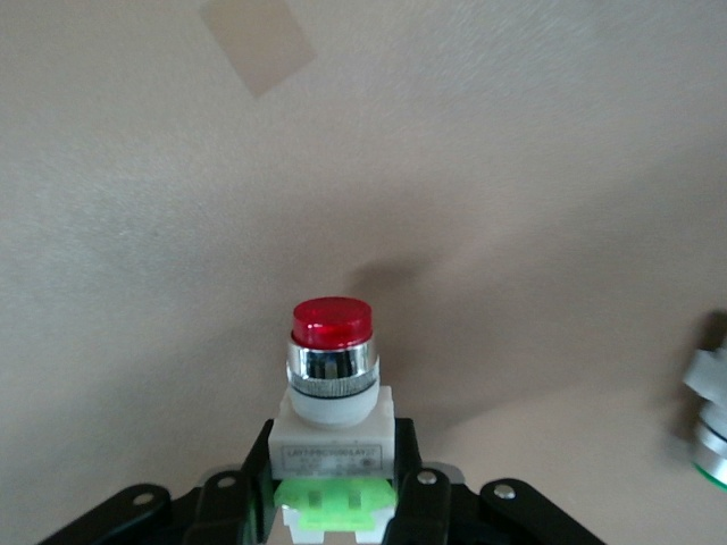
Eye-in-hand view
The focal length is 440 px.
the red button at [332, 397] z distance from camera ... 13.0 cm
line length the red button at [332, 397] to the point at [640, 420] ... 12.4 cm
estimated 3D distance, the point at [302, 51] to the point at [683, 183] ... 12.8 cm
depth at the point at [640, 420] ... 16.9 cm
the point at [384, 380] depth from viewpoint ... 16.5 cm
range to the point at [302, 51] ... 13.1 cm
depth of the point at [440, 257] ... 15.0 cm
